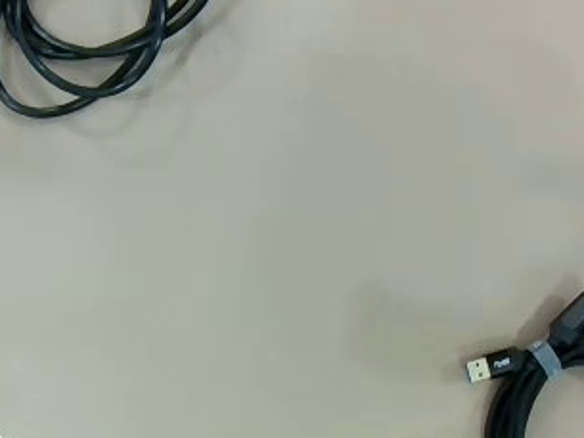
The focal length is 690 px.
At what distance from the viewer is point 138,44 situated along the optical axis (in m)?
0.393

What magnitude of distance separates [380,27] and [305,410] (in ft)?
0.757

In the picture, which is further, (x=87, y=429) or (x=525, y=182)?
(x=525, y=182)

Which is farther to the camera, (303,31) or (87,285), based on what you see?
(303,31)

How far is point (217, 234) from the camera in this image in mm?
390

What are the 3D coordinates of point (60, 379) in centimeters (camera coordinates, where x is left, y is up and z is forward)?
(13.3, -9.2, 37.5)

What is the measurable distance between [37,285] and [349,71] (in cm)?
22.2

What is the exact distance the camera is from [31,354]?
0.376 m

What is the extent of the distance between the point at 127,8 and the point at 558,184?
28.3cm

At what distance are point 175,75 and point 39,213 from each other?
0.114 metres

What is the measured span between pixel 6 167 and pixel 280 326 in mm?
187

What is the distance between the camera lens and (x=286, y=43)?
0.406 metres

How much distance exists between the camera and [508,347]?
393 millimetres

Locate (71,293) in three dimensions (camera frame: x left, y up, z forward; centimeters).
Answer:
(12.6, -4.2, 38.1)

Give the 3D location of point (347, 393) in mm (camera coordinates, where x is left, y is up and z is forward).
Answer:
(-33, -98, 384)

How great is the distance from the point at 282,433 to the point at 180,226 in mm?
131

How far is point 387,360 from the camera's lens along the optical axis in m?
0.388

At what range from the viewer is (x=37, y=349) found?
1.235ft

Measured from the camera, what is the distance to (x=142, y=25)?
1.318 feet

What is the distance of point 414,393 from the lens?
38.6 cm
